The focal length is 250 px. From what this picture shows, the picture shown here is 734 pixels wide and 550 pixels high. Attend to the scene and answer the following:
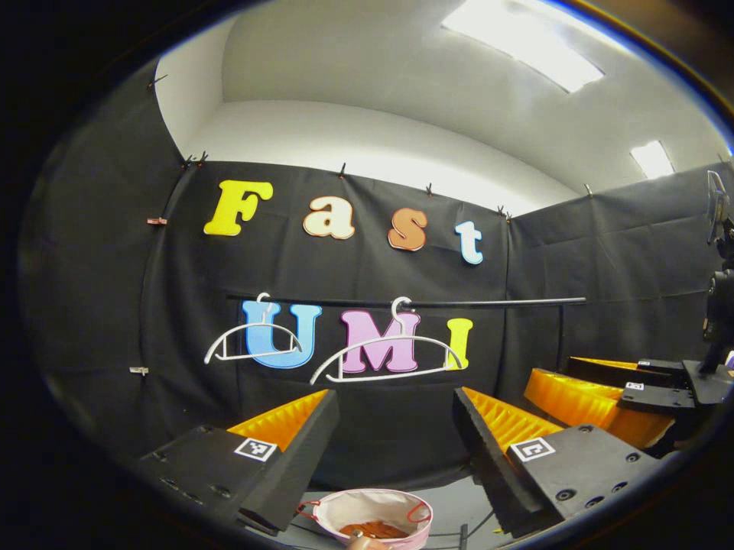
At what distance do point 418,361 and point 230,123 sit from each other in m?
2.43

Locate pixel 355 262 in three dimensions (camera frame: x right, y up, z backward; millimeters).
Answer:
(-53, 62, -1064)

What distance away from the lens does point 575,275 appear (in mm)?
780

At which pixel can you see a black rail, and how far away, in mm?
[489,304], 448 mm

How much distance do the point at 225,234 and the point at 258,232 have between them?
16.8 cm

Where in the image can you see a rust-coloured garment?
[372,529]

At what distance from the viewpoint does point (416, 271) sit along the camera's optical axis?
3.652ft

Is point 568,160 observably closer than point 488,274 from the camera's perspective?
No

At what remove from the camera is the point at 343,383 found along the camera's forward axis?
0.91 metres

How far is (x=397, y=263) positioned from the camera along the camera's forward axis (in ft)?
3.62

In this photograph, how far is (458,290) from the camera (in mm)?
1130

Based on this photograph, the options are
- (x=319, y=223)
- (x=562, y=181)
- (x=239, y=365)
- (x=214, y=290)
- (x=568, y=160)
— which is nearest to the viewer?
(x=239, y=365)

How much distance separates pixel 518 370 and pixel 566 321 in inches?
17.37

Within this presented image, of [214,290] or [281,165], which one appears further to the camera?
[281,165]

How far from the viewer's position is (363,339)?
3.156ft

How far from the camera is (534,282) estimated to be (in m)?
0.93

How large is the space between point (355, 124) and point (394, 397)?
7.194 ft

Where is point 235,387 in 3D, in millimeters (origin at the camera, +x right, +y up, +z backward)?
(-564, -518, -805)

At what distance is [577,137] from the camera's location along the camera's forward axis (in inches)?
50.81
